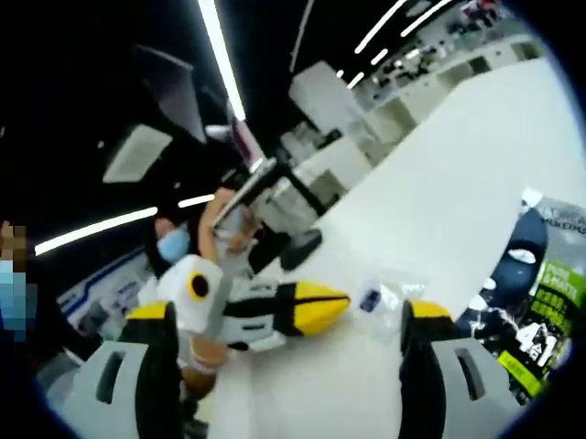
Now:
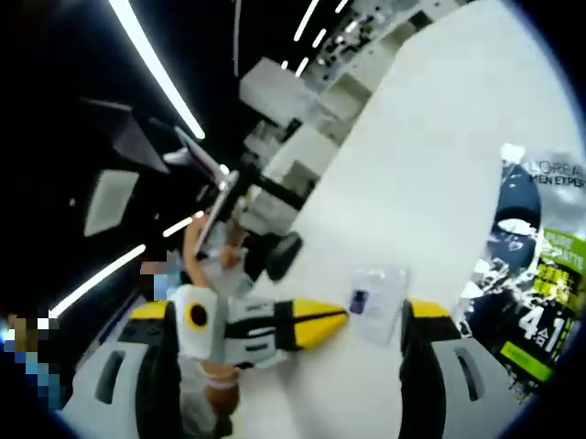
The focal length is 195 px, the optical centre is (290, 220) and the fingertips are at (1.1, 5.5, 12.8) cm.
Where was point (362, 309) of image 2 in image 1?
[372, 308]
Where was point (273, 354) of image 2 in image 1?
[270, 335]
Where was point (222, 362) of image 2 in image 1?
[216, 339]
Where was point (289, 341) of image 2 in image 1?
[288, 322]
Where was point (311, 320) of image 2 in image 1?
[313, 303]
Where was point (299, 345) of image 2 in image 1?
[297, 327]
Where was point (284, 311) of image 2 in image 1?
[286, 292]
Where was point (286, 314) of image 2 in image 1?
[288, 295]
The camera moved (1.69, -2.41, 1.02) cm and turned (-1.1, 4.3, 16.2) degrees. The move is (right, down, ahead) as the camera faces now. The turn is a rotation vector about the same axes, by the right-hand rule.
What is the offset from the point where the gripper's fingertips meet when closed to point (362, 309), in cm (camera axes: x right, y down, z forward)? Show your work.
Same point in image 1: (372, 308)
Lens distortion: too large to triangulate
Depth ≈ 14.8 cm
Right of the camera ≈ 6.2 cm
Down from the camera ≈ 7.7 cm
Offset = (right, down, depth) - fingertips = (6.2, 7.7, 14.8) - (1.1, 5.5, 12.8) = (5.1, 2.2, 2.0) cm
Between the fingers? no
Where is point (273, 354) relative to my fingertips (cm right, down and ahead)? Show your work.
Same point in image 1: (270, 335)
Lens distortion: too large to triangulate
Depth ≈ 15.1 cm
Right of the camera ≈ -1.6 cm
Down from the camera ≈ 12.6 cm
Offset = (right, down, depth) - fingertips = (-1.6, 12.6, 15.1) - (1.1, 5.5, 12.8) = (-2.7, 7.1, 2.3) cm
Between the fingers? no
